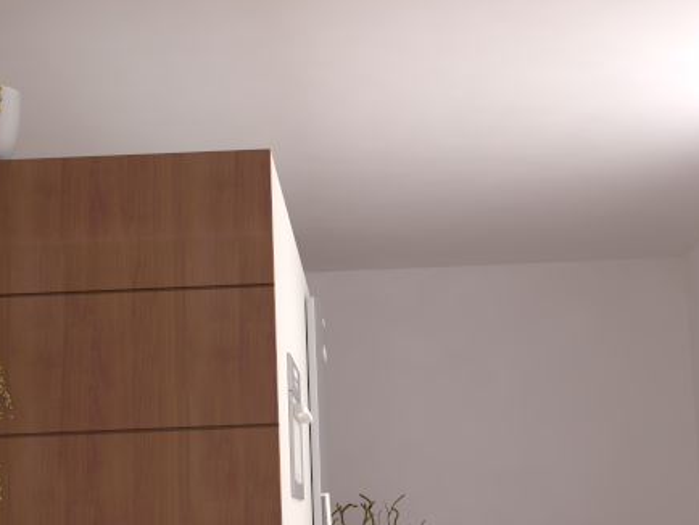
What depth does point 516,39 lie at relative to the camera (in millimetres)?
4798

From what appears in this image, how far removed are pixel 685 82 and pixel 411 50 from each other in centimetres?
114

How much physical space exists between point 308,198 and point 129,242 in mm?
2879

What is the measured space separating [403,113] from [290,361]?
142 cm

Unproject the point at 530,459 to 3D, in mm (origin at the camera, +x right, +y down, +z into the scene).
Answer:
(1102, 1200, 8637)

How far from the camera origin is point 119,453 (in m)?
3.99

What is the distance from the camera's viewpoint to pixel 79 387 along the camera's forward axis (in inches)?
159

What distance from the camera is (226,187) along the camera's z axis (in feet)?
13.5

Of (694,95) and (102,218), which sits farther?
(694,95)

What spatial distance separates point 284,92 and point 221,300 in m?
1.41

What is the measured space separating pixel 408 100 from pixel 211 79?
785mm

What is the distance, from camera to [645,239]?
27.0ft

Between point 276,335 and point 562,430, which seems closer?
point 276,335

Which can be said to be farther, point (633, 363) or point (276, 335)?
point (633, 363)

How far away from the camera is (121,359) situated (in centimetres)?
404

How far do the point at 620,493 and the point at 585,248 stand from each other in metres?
1.51

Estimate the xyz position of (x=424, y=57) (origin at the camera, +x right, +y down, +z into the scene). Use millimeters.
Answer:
(258, -704, 4939)

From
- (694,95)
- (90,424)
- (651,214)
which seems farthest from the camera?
(651,214)

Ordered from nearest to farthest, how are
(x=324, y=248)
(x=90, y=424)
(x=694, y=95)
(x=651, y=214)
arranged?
(x=90, y=424) < (x=694, y=95) < (x=651, y=214) < (x=324, y=248)

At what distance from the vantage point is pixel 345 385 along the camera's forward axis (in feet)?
28.7

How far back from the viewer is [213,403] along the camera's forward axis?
13.2 ft

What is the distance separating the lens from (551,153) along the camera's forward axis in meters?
6.27

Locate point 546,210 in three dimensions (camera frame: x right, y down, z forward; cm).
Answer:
(102, -27, 739)
